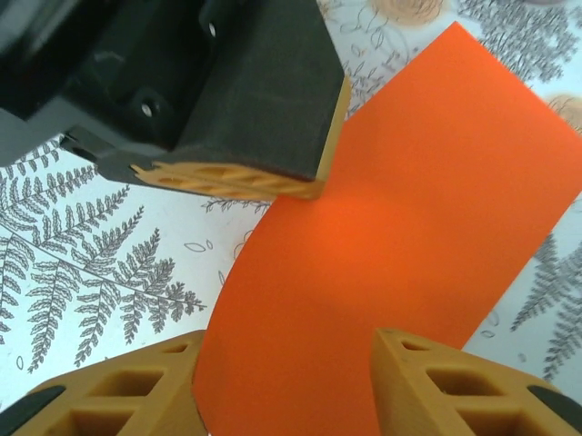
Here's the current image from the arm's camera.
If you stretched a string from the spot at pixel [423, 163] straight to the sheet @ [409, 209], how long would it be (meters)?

0.022

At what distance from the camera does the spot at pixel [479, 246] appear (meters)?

0.146

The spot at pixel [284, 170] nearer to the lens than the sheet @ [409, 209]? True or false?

true

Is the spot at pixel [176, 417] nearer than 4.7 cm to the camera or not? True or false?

false

